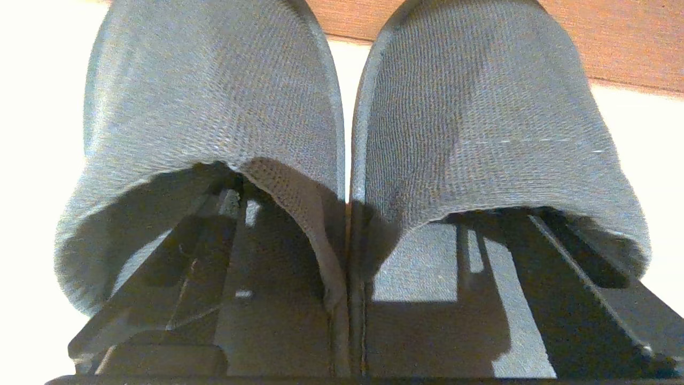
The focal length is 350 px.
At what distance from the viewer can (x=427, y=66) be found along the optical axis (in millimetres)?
106

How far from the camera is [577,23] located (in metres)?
0.20

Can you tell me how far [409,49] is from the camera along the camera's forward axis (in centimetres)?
11.5

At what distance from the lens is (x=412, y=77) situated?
0.355 ft
